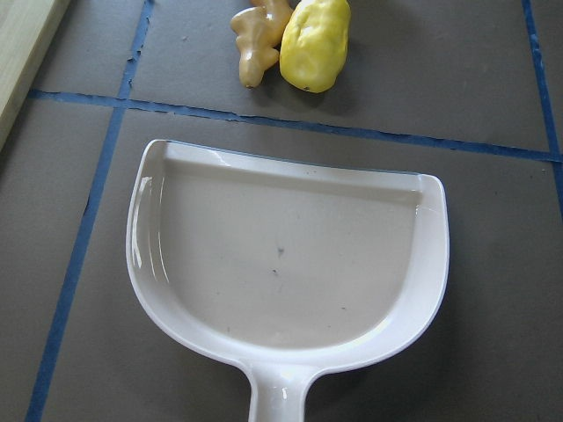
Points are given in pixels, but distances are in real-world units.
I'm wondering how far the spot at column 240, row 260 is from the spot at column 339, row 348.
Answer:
3.8 inches
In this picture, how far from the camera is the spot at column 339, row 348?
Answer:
11.5 inches
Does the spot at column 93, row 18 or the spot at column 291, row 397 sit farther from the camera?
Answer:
The spot at column 93, row 18
